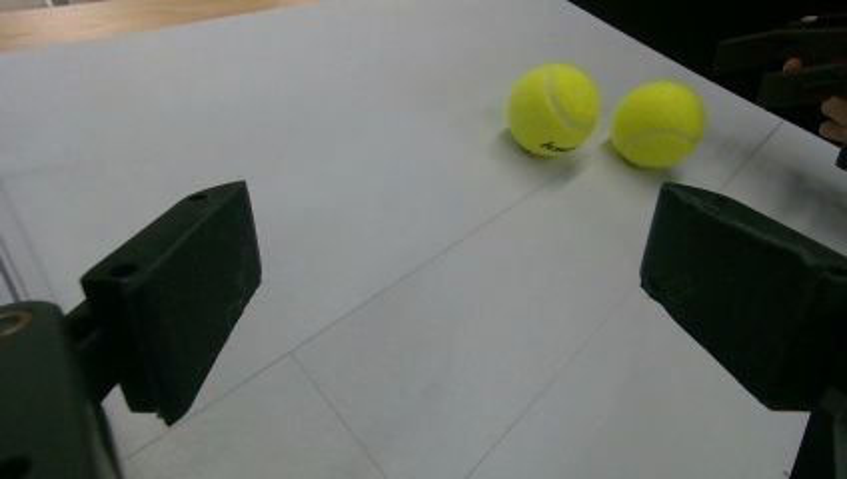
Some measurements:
Please check if the tennis ball at (x=554, y=98)'s width goes beyond 40 millimeters.
(A) Yes
(B) No
A
What distance separates the tennis ball at (x=554, y=98) from the camera?
(A) 98 millimeters
(B) 294 millimeters
(C) 511 millimeters
(D) 170 millimeters
B
